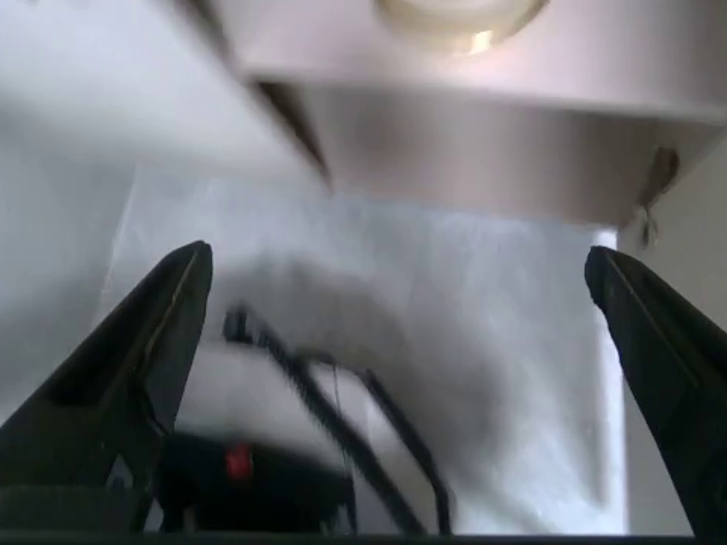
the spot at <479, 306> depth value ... 71.8cm.
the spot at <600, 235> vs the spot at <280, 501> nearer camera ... The spot at <280, 501>.
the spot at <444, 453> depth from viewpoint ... 70.0cm.
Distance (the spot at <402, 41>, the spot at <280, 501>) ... 44.2cm.
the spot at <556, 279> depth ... 69.6cm.
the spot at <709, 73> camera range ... 30.9cm.
